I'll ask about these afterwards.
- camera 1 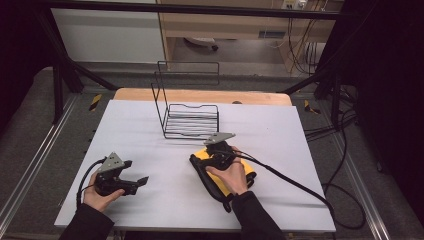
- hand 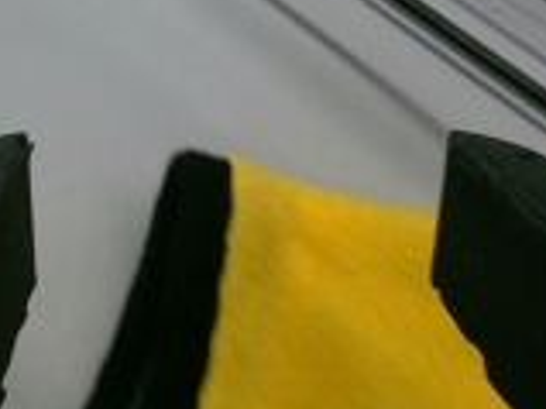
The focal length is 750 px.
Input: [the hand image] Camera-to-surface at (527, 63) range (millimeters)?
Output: 207 mm
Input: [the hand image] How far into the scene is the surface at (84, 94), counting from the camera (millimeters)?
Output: 194 mm
